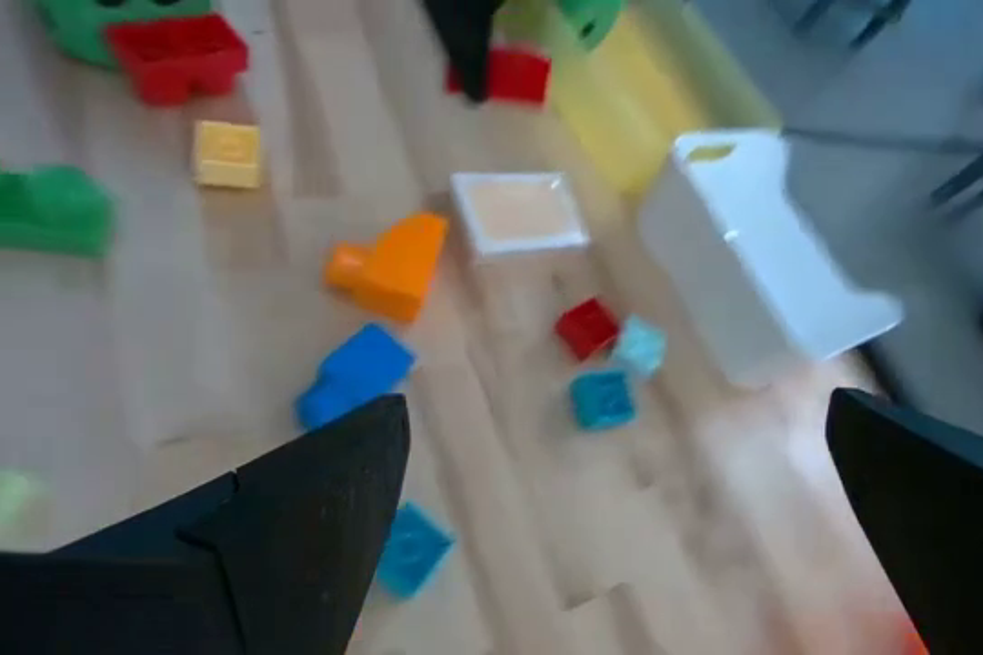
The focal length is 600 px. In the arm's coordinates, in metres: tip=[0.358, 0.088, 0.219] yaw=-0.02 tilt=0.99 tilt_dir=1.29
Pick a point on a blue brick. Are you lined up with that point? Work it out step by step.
Blue brick: pixel (421, 543)
Going straight down, the gripper lands at: (419, 602)
Offset right in the picture ≈ -0.006 m
Offset up in the picture ≈ 0.023 m
Picture right, in the arm's axes = (cos(yaw), sin(yaw)) = (cos(-0.02), sin(-0.02)) = (1.000, -0.020)
Picture up, in the arm's axes = (-sin(yaw), cos(yaw)) = (0.020, 1.000)
Move = offset right × picture right + offset up × picture up = -0.006 × (1.000, -0.020) + 0.023 × (0.020, 1.000) = (-0.006, 0.023) m
New position = tip + move = (0.358, 0.088) + (-0.006, 0.023) = (0.352, 0.111) m
Length of the move = √((-0.006)² + 0.023²) = 0.024 m
Lined up (within 0.02 m)? 0.024 ≥ 0.02, so no
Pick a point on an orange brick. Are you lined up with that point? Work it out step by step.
Orange brick: pixel (385, 273)
Going straight down, the gripper lands at: (419, 602)
Offset right in the picture ≈ -0.050 m
Offset up in the picture ≈ 0.164 m
Picture right, in the arm's axes = (cos(yaw), sin(yaw)) = (cos(-0.02), sin(-0.02)) = (1.000, -0.020)
Picture up, in the arm's axes = (-sin(yaw), cos(yaw)) = (0.020, 1.000)
Move = offset right × picture right + offset up × picture up = -0.050 × (1.000, -0.020) + 0.164 × (0.020, 1.000) = (-0.047, 0.165) m
New position = tip + move = (0.358, 0.088) + (-0.047, 0.165) = (0.311, 0.253) m
Length of the move = √((-0.047)² + 0.165²) = 0.172 m
Lined up (within 0.02 m)? 0.172 ≥ 0.02, so no
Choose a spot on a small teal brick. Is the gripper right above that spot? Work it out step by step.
Small teal brick: pixel (603, 410)
Going straight down, the gripper lands at: (419, 602)
Offset right in the picture ≈ 0.094 m
Offset up in the picture ≈ 0.115 m
Picture right, in the arm's axes = (cos(yaw), sin(yaw)) = (cos(-0.02), sin(-0.02)) = (1.000, -0.020)
Picture up, in the arm's axes = (-sin(yaw), cos(yaw)) = (0.020, 1.000)
Move = offset right × picture right + offset up × picture up = 0.094 × (1.000, -0.020) + 0.115 × (0.020, 1.000) = (0.096, 0.113) m
New position = tip + move = (0.358, 0.088) + (0.096, 0.113) = (0.454, 0.201) m
Length of the move = √(0.096² + 0.113²) = 0.148 m
Lined up (within 0.02 m)? 0.148 ≥ 0.02, so no
